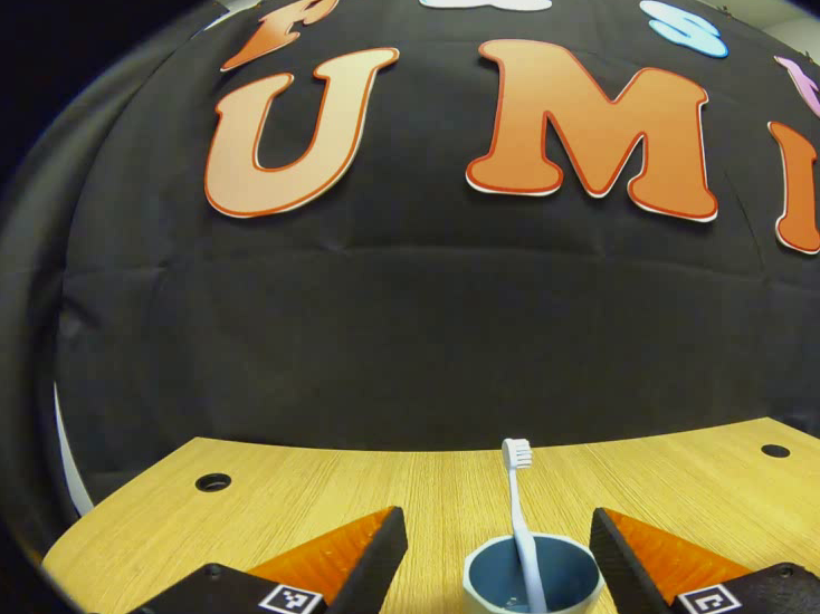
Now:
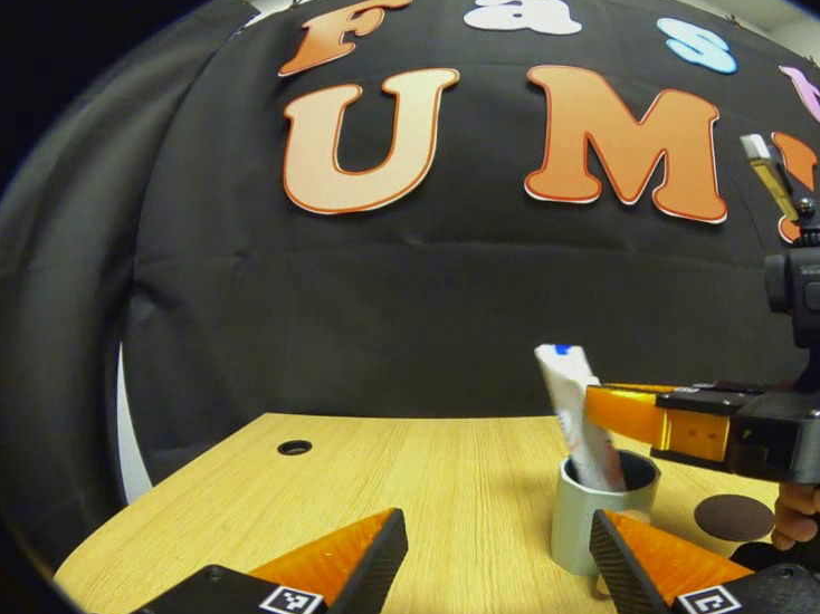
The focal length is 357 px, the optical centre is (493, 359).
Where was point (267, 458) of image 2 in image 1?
[189, 494]
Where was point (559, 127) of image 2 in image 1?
[512, 106]
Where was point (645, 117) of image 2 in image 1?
[619, 96]
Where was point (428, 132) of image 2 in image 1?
[355, 118]
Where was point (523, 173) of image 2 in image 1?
[465, 160]
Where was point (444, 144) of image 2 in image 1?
[372, 131]
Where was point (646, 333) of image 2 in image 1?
[617, 352]
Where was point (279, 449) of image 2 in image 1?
[202, 484]
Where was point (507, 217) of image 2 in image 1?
[446, 214]
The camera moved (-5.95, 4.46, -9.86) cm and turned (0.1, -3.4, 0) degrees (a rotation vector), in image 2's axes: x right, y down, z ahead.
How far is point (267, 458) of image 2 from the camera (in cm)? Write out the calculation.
Match in image 1: (189, 494)
Lens distortion: too large to triangulate
Depth by eye ≈ 45.3 cm
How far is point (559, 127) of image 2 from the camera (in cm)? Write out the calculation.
Match in image 1: (512, 106)
Lens distortion: too large to triangulate
Depth by eye ≈ 48.3 cm
